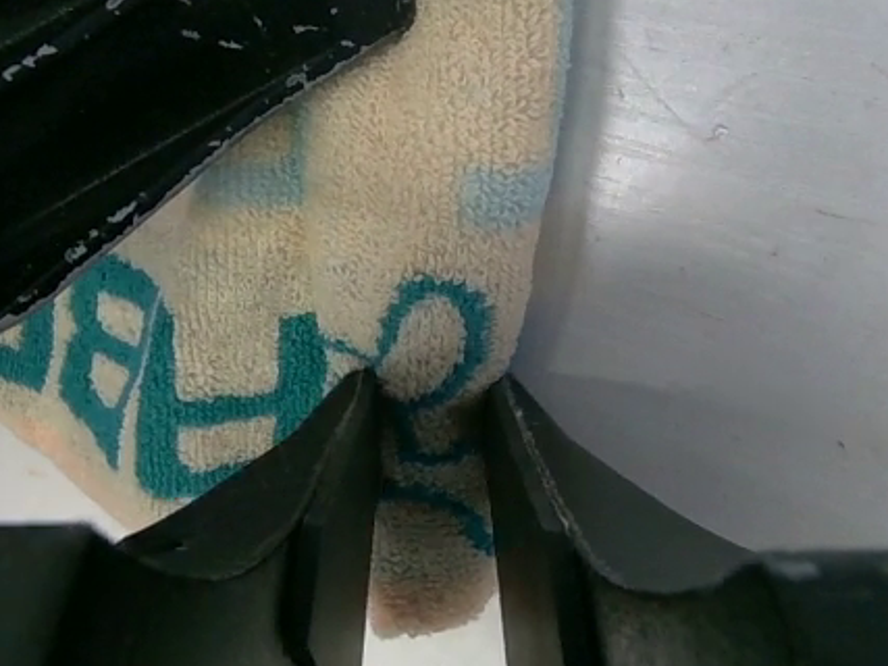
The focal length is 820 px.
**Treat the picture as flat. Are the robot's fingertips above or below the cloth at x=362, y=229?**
below

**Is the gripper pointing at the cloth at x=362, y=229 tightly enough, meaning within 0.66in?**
no

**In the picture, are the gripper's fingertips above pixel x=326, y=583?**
yes

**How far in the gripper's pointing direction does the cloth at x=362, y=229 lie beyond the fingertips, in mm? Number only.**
12

